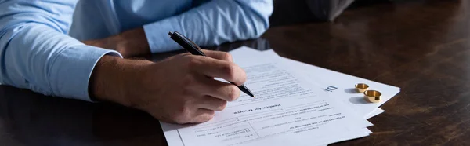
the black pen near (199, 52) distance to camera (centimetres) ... 90
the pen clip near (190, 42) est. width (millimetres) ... 4
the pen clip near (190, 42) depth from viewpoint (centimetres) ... 91
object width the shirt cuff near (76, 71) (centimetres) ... 7
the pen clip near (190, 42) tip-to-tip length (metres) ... 0.04
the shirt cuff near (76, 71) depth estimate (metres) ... 0.93
